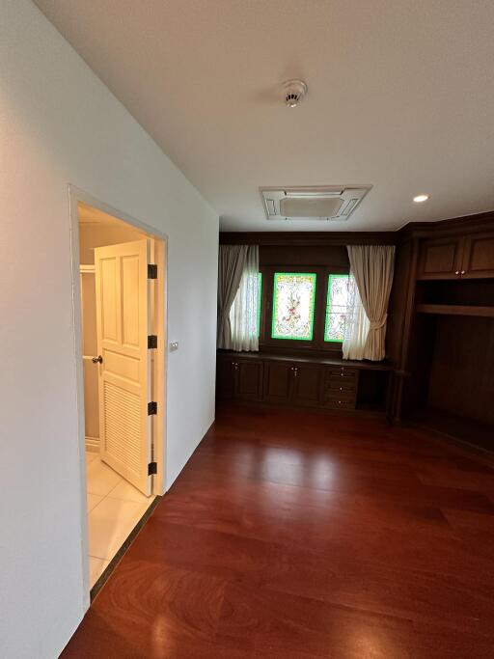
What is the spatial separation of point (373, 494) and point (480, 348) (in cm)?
234

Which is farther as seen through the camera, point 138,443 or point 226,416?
point 226,416

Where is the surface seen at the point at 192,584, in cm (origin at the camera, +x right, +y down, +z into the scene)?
(-31, 143, 157)

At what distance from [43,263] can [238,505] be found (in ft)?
6.91

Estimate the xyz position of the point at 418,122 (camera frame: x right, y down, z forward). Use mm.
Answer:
(898, -1088, 1468)

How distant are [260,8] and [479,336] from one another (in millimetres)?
3909

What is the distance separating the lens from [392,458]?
9.64 ft

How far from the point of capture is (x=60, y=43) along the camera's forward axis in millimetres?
1061

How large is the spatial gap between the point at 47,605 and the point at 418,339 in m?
4.11

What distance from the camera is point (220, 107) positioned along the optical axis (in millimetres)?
1417

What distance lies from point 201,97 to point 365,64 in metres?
0.74

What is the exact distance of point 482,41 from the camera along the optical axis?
1.01 m

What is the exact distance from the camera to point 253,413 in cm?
398

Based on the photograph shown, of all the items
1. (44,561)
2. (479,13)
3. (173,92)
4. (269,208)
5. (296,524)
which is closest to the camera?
(479,13)

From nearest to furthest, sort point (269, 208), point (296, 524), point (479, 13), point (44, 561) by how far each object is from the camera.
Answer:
1. point (479, 13)
2. point (44, 561)
3. point (296, 524)
4. point (269, 208)

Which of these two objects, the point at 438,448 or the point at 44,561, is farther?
the point at 438,448

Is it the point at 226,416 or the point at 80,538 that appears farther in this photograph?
the point at 226,416

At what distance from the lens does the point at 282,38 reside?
1.03 m

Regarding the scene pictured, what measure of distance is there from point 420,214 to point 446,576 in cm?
313

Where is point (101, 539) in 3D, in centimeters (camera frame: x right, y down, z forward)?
(-94, 137, 182)

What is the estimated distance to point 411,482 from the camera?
2.54 meters

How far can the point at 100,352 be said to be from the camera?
8.16ft

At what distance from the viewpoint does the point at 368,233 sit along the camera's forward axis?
12.7 feet
